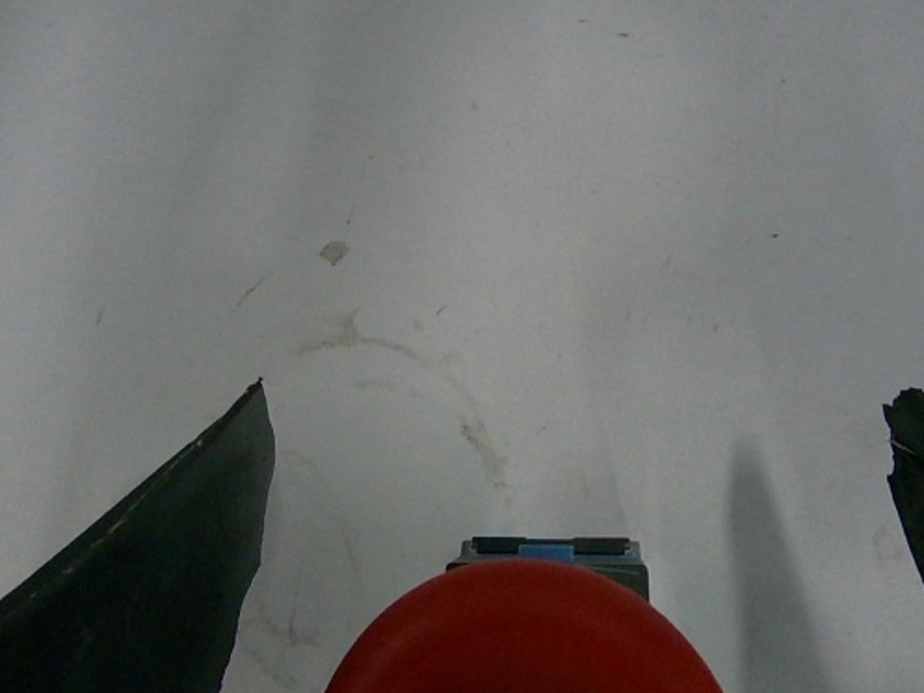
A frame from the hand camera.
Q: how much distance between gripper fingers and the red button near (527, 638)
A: The red button near (527, 638) is 1.5 in away.
